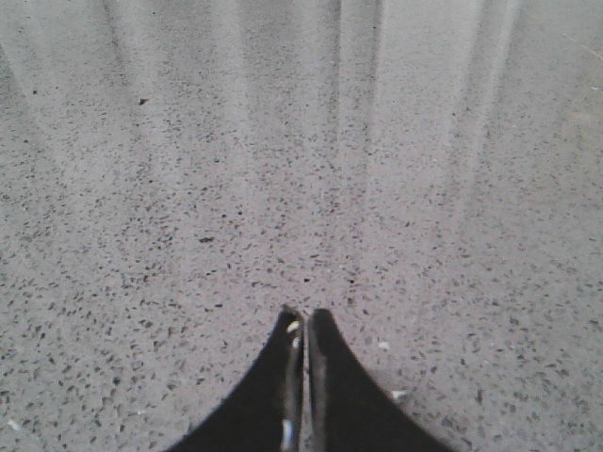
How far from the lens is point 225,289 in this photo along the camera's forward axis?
17.8 centimetres

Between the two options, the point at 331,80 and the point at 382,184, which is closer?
the point at 382,184

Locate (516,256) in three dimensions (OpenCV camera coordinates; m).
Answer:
(0.087, 0.017, 0.191)

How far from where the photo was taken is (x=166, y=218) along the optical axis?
21.2 centimetres

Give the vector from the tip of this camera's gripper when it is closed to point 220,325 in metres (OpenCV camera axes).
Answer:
(-0.031, 0.007, 0.047)

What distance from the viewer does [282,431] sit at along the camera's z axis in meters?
0.067

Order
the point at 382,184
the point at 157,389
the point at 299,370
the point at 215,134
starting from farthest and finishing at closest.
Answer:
the point at 215,134 → the point at 382,184 → the point at 157,389 → the point at 299,370

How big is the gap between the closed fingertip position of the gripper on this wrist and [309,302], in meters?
0.055

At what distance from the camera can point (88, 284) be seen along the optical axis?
0.180 m

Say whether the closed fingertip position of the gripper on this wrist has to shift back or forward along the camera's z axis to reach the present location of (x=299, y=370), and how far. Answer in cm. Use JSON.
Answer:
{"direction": "back", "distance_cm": 2.8}

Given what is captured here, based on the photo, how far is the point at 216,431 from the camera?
0.067 meters

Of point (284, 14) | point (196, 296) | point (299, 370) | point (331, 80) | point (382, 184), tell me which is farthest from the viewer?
point (284, 14)

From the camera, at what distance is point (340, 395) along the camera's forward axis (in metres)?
0.076

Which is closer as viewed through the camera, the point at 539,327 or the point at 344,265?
the point at 539,327

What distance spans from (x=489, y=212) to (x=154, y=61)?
28.2 cm

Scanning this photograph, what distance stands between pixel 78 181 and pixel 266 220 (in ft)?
0.336

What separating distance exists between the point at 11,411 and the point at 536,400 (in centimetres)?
15.9

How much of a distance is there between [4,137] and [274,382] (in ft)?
0.870

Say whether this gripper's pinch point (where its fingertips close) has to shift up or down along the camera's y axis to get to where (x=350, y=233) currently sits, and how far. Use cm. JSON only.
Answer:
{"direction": "up", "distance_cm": 2.4}

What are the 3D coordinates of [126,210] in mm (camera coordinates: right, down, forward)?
(-84, -3, 217)

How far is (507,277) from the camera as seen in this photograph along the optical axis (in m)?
0.182

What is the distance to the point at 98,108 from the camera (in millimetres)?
300

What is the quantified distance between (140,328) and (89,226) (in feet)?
0.223

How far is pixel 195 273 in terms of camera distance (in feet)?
0.605

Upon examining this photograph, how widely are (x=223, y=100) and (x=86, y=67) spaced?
127mm

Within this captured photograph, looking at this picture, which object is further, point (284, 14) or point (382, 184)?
point (284, 14)

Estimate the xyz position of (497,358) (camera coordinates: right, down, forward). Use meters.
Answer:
(0.063, 0.047, 0.154)
